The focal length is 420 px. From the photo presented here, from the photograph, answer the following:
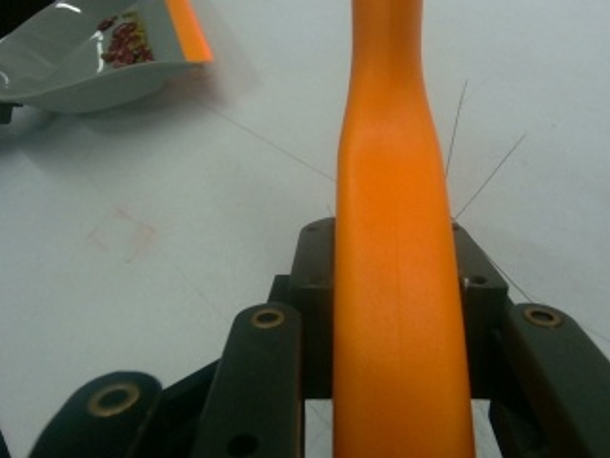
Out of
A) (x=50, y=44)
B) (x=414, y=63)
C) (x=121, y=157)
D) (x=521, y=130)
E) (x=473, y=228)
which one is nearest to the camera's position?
(x=414, y=63)

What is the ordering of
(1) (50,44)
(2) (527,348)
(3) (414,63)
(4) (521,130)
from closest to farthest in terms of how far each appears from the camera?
(2) (527,348) < (3) (414,63) < (4) (521,130) < (1) (50,44)

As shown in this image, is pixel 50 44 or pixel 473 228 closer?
pixel 473 228

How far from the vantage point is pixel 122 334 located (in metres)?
0.218

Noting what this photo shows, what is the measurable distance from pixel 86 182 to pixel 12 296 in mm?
85

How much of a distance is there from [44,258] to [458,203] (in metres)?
0.247

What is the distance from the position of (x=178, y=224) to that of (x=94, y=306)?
62 mm

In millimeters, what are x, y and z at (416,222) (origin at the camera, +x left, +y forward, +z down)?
(-22, 79, -1)

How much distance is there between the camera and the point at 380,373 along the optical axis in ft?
0.221

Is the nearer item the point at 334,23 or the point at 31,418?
the point at 31,418

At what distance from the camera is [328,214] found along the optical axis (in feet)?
0.715

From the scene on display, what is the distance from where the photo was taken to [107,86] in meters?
0.309

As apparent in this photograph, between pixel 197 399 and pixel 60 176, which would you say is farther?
pixel 60 176

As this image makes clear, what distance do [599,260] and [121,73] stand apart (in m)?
0.309

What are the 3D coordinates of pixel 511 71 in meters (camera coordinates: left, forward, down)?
(-0.121, 0.231, -0.092)

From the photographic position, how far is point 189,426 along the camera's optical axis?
0.066m

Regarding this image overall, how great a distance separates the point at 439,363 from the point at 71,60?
42.3 cm

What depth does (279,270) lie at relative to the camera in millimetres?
209

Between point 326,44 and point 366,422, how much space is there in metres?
0.289

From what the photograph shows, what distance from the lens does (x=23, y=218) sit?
0.975 ft

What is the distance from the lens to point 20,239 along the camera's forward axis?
0.940 feet

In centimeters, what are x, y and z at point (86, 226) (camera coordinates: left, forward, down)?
(13.6, 27.3, -0.2)

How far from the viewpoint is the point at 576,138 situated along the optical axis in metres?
0.194
